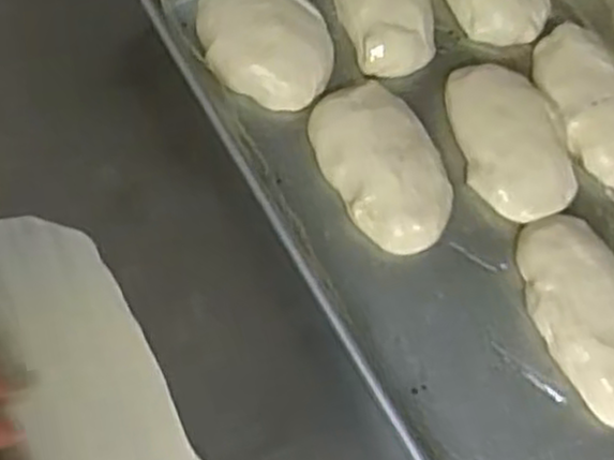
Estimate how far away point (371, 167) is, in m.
0.529
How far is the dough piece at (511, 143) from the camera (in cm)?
55.2
